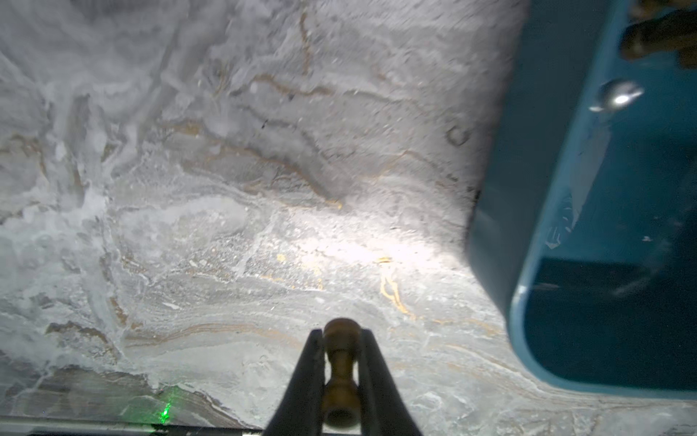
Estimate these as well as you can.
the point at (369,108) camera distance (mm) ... 143
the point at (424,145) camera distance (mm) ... 149
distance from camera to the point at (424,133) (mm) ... 147
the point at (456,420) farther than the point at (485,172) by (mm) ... 59
